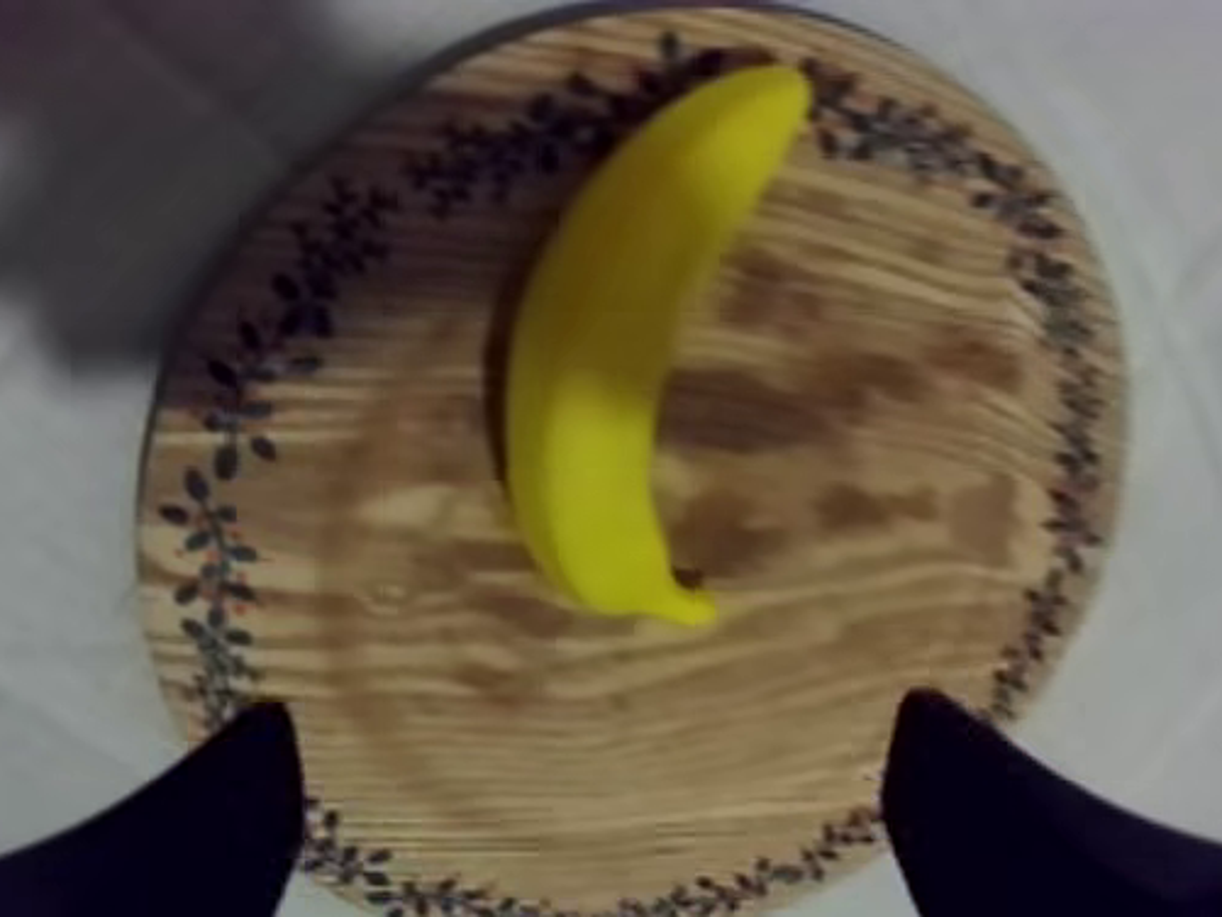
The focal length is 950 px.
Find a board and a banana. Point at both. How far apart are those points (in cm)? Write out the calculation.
Board: at (884, 467), depth ≈ 27.0 cm
Banana: at (620, 367), depth ≈ 21.6 cm
Difference in the image plane ≈ 8.4 cm
Depth difference = 27.0 − 21.6 = 5.4 cm
Straight-line distance = √(difference in the image plane² + depth difference²) = √(8.4² + 5.4²) = 10.0 cm
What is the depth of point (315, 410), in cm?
22.0
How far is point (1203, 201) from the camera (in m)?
0.275
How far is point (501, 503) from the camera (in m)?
0.245
